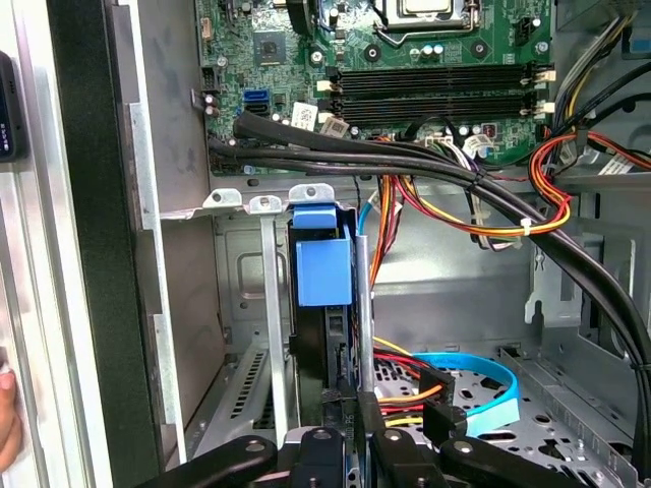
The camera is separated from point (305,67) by 11.0 inches.
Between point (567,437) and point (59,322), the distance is 14.4 inches.
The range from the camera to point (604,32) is 10.6 inches.
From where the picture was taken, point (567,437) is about 8.4 inches away.
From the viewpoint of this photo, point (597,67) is 11.0 inches away.
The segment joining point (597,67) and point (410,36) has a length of 5.3 inches.
